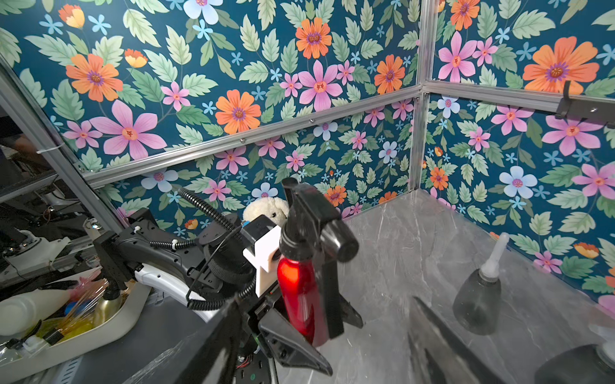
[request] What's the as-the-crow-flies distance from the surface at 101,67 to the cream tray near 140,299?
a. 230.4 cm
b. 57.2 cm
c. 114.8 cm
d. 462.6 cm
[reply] b
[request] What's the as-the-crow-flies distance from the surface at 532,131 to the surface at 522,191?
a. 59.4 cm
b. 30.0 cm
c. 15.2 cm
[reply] c
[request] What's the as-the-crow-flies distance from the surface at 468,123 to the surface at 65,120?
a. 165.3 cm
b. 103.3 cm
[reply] b
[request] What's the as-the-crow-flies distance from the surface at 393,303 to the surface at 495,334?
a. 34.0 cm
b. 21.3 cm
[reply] b
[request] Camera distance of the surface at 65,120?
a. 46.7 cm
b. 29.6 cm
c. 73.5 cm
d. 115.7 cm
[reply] a
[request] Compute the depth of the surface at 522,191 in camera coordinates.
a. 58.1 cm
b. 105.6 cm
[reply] a
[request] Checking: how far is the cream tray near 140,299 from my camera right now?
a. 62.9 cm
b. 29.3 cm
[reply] a
